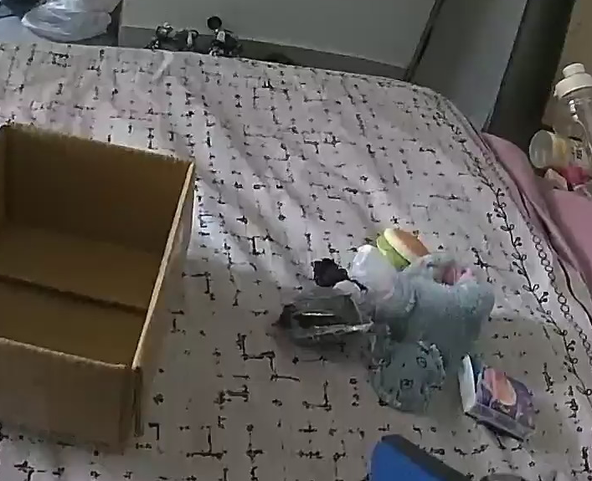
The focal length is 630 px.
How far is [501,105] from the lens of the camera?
90.0cm

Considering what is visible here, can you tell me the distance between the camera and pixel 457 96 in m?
1.67

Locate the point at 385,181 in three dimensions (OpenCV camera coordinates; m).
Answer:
(0.097, -0.064, 0.666)

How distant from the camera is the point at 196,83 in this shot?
711 mm

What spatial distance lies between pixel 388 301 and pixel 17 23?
1519 mm

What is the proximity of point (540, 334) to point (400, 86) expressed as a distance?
0.43 meters

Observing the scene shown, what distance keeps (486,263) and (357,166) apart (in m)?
0.17

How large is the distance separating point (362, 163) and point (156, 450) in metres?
0.41

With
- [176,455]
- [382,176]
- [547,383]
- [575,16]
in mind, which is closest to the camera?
[176,455]

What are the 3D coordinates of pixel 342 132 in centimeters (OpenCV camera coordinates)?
(5.6, -12.4, 71.2)

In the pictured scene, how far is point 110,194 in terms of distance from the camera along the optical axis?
44.6cm

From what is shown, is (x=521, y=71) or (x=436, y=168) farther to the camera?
(x=521, y=71)

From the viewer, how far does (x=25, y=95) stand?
2.002ft

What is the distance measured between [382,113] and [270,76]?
0.474 ft

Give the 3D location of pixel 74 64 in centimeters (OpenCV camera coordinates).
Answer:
(-25.0, -20.9, 67.3)

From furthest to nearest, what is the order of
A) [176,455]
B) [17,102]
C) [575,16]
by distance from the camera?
[575,16], [17,102], [176,455]

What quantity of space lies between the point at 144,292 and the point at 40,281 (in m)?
0.08

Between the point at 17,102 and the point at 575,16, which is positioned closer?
the point at 17,102

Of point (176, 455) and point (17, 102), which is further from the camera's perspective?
point (17, 102)

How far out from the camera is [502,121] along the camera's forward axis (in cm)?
90.3

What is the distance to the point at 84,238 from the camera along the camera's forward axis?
0.47 meters

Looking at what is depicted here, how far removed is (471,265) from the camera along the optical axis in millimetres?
606

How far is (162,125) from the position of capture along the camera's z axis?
631mm
